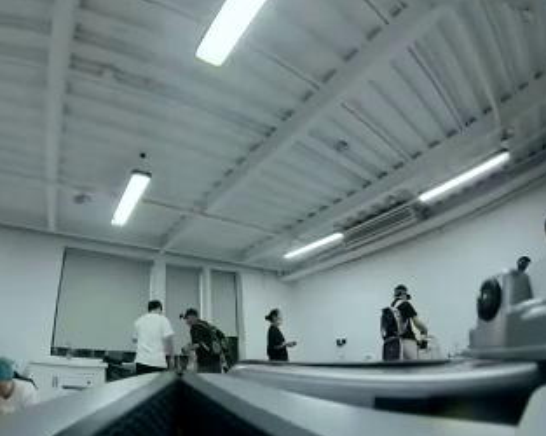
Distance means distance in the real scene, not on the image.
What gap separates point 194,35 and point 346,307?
15.575 feet

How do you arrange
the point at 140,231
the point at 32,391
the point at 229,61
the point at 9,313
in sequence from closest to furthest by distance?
the point at 32,391 < the point at 229,61 < the point at 9,313 < the point at 140,231

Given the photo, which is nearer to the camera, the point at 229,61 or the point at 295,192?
the point at 229,61

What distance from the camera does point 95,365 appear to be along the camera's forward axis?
7.881ft

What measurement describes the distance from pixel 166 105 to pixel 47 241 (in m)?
2.931

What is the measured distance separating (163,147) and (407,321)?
3.454 meters

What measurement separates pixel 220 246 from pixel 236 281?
83.9 centimetres

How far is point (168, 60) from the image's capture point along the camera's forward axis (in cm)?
162.6

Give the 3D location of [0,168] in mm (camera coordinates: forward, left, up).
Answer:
(1836, 2851, 669)

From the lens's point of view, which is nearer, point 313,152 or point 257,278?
point 313,152

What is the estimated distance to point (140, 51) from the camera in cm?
149.4

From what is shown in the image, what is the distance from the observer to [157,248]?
4.008 meters

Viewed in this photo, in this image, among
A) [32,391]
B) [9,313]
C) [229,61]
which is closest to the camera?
[32,391]

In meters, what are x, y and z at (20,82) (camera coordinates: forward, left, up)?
(1.267, 1.759, 1.130)

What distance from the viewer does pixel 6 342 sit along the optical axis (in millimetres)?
1969

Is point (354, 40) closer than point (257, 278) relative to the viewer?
Yes

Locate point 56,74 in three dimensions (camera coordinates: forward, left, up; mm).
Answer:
(1236, 1308, 1027)

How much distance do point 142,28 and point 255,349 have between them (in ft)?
15.926

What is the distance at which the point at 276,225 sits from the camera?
14.329ft

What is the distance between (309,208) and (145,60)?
2934 mm

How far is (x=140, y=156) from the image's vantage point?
2.372 meters

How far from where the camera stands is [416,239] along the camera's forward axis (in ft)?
14.212

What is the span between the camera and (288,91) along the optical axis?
214.0 centimetres
